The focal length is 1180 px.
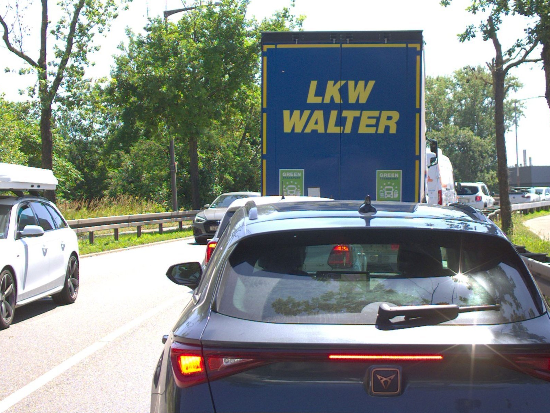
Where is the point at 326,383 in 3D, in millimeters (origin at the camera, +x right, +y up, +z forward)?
(171, -577, 3882)

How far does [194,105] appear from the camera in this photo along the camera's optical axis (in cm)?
4001

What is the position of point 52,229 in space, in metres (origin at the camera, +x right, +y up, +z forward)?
(-2.68, -0.27, 14.15)

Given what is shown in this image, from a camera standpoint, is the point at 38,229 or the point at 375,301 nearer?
the point at 375,301

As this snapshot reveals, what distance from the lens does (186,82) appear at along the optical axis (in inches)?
1530

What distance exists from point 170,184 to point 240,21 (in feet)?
49.0

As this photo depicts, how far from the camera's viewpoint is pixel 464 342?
3918 millimetres

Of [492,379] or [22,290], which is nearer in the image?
[492,379]

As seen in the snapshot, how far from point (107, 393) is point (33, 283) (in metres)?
4.88

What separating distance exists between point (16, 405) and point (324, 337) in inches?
188

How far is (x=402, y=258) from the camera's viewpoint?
4.33 meters

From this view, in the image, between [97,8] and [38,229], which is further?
[97,8]

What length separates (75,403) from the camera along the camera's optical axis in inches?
331

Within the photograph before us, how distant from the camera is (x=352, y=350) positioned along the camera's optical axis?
4008 millimetres

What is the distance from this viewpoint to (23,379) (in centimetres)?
939

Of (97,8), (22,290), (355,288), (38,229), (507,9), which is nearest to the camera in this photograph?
(355,288)

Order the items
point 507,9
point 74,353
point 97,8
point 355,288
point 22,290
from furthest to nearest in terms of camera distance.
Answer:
point 97,8 → point 507,9 → point 22,290 → point 74,353 → point 355,288

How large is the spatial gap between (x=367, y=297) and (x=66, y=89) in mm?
24651

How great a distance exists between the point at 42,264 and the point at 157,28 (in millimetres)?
26896

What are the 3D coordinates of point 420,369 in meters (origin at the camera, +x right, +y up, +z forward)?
(0.47, -0.53, 3.85)

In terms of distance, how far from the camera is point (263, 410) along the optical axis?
13.0 feet

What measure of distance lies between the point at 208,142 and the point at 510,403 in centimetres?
3892

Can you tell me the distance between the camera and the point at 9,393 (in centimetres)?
874
